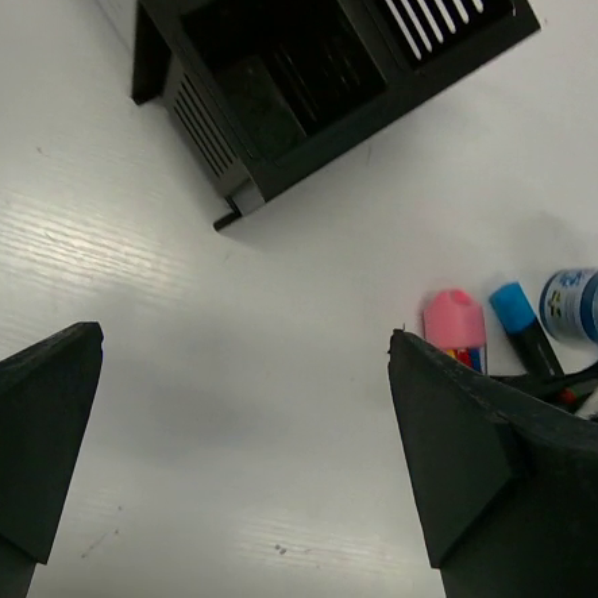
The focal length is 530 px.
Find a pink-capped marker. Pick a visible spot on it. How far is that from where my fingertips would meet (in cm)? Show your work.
Where the fingertips would meet: pixel (241, 338), depth ≈ 14.9 cm
Pink-capped marker: pixel (454, 320), depth ≈ 38.1 cm
Forward = object depth - fingertip depth = 38.1 - 14.9 = 23.2 cm
Right of the fingertips ≈ 14.4 cm
Down from the fingertips ≈ 1.3 cm
Straight-line distance = √(forward² + right² + down²) = √(23.2² + 14.4² + 1.3²) = 27.3 cm
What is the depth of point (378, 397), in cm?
39.7
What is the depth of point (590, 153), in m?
0.455
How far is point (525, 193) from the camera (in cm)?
43.6
